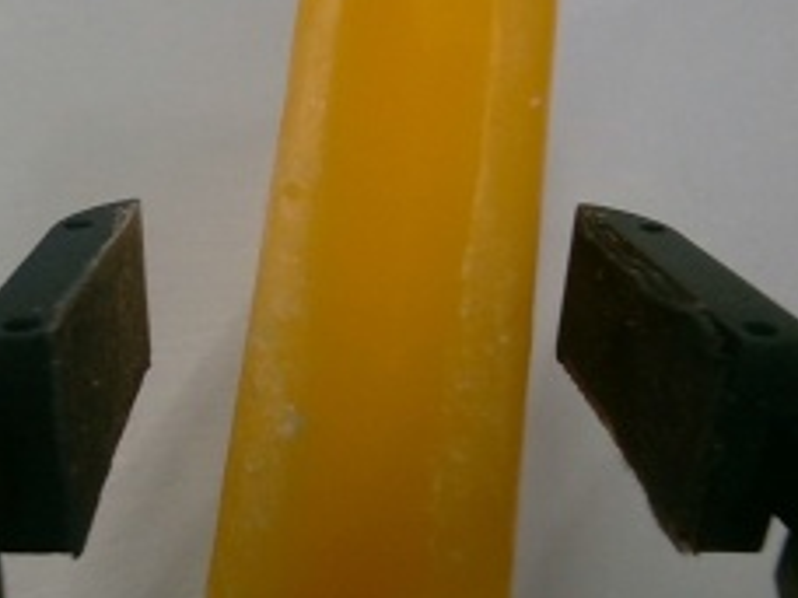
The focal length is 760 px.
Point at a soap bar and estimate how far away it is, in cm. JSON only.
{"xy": [362, 564], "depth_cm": 7.6}
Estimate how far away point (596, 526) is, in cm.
14.1
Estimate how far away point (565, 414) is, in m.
0.146
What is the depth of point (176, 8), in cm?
16.5
